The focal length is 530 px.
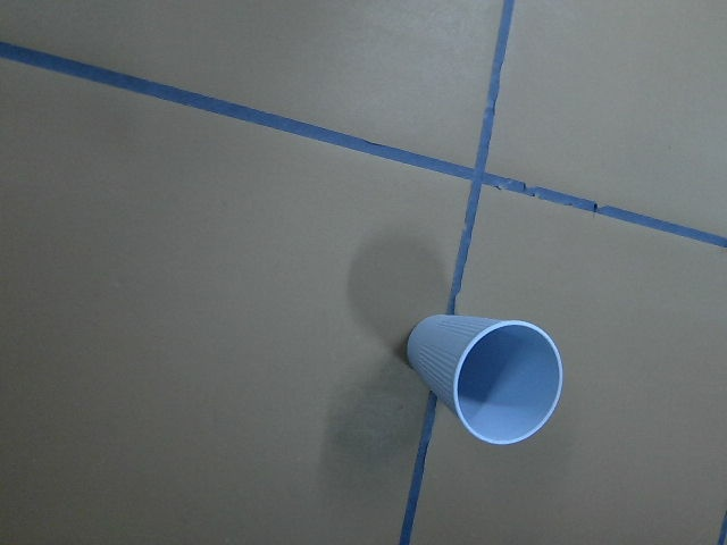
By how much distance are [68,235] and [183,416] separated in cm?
14.8

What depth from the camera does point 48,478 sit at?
14.15 inches

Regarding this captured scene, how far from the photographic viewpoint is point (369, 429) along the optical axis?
17.12 inches

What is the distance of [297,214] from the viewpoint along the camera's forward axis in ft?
1.307

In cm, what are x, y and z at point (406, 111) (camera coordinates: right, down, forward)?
(3.3, -13.0, 41.9)

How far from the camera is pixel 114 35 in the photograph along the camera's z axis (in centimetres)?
34.8

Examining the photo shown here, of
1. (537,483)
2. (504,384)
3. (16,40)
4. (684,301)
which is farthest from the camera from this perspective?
(684,301)

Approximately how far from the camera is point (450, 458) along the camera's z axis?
463 mm

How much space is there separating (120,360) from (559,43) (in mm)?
438

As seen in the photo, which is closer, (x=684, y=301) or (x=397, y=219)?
(x=397, y=219)

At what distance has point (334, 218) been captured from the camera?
0.408 meters

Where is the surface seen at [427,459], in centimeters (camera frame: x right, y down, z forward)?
(5.5, 15.8, 45.5)

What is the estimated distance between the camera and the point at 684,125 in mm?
514

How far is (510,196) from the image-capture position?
0.458 meters

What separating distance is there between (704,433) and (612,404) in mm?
136

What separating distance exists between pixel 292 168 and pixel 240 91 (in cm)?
6.5

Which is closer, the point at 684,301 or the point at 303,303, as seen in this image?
the point at 303,303

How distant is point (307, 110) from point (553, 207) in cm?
23.5

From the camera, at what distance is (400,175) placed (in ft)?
1.386

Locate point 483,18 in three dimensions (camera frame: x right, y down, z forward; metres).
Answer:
(0.098, -0.211, 0.433)

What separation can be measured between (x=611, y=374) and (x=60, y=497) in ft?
1.569

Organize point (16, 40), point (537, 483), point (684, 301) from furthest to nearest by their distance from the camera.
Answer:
point (684, 301) → point (537, 483) → point (16, 40)

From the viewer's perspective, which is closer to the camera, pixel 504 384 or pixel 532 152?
pixel 504 384
